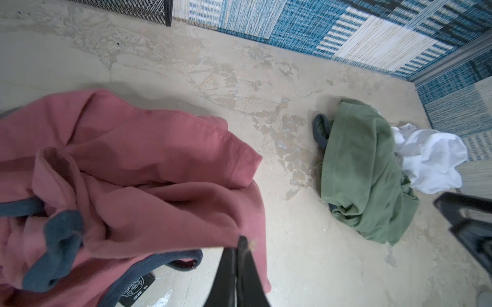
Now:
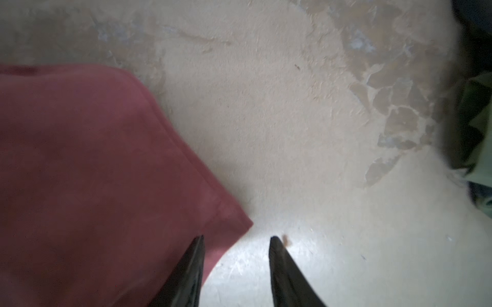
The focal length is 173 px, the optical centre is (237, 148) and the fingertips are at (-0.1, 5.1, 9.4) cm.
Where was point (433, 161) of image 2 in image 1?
[313, 193]
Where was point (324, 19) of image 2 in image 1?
[268, 136]
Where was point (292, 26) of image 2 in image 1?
[257, 137]
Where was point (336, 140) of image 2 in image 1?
[273, 179]
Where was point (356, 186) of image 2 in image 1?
[282, 199]
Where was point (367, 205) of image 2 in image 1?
[286, 208]
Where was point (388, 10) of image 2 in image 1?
[290, 135]
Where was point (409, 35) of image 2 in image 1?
[299, 145]
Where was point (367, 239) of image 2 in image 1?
[287, 224]
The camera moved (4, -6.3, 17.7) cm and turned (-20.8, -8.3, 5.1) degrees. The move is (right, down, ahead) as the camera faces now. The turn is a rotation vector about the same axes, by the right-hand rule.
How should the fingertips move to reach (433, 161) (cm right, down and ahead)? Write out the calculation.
Match in image 1: (313, 193)
Lens distortion: small
Without the rotation = (313, 193) rotated by (20.8, 8.3, -5.1) degrees = (344, 122)
Disparity in x = 344 - 433 = -89 px
Pixels from centre = 344 - 237 = 107 px
Depth = (focal length * move right - pixels from centre * move ahead) / disparity = (173 * 4 - 107 * 17.7) / (-89) = (692 - 1893.9) / (-89) = -1201.9 / (-89) = 13.5 cm
Right of the camera ≈ 15.5 cm
Down from the camera ≈ 1.0 cm
From the fingertips = (right, down, depth) - fingertips = (15.5, 1.0, 13.5) - (-0.1, 5.1, 9.4) = (15.6, -4.1, 4.1) cm
Between the fingers? no
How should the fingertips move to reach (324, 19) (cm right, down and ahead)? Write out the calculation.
Match in image 1: (268, 136)
Lens distortion: small, but non-square pixels can throw off triangulation
Depth by eye ≈ 12.1 cm
Right of the camera ≈ 6.2 cm
Down from the camera ≈ -8.5 cm
From the fingertips = (right, down, depth) - fingertips = (6.2, -8.5, 12.1) - (-0.1, 5.1, 9.4) = (6.3, -13.6, 2.7) cm
Between the fingers? no
